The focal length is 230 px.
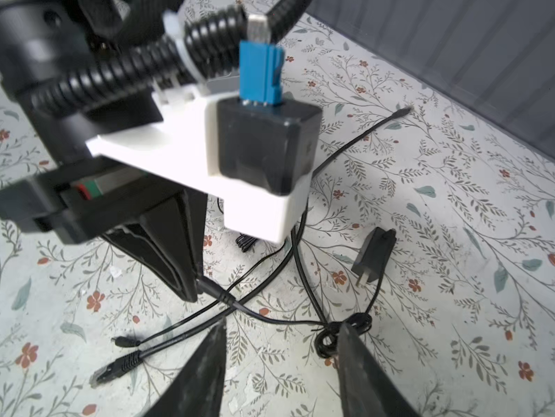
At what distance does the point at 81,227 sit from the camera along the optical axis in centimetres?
9.4

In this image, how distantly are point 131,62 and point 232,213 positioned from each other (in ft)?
0.192

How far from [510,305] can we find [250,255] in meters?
0.312

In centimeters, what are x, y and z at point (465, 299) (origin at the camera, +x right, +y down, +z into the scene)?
(22.0, 10.0, 27.2)

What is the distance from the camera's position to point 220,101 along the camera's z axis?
0.080 meters

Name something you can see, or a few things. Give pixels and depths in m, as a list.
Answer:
- black power adapter (373, 253): 0.276 m
- Ethernet plug (116, 369): 0.219 m

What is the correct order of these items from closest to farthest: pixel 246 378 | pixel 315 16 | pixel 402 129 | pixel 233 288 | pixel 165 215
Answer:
pixel 165 215, pixel 246 378, pixel 233 288, pixel 402 129, pixel 315 16

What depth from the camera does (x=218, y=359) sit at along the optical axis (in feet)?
0.252

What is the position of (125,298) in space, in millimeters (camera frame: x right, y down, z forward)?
(-161, 89, 255)

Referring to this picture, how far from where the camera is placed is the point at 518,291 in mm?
279

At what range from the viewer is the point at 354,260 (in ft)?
0.928

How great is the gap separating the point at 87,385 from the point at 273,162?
0.281 m

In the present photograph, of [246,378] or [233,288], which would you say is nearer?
[246,378]

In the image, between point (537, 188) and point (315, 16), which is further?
point (315, 16)

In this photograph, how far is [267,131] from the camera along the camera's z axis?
7.3 centimetres

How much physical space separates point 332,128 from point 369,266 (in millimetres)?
212

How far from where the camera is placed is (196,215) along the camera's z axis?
0.476 feet

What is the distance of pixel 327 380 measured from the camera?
23.3 centimetres
